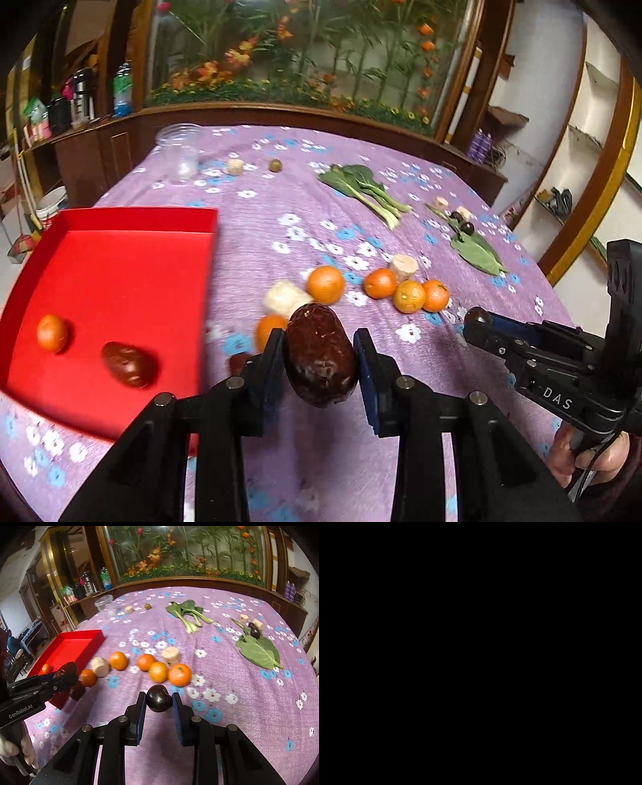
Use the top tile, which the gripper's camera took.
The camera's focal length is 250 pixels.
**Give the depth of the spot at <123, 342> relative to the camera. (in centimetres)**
Somewhere near 14.8cm.

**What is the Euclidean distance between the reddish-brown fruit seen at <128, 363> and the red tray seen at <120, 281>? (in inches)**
I'd say 4.2in.

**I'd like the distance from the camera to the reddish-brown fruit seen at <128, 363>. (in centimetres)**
Somewhere near 11.9cm.

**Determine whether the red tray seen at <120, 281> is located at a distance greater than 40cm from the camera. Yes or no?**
no

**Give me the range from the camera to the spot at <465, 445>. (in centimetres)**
Looks like 5.0cm.

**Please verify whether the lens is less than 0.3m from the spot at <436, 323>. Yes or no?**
yes

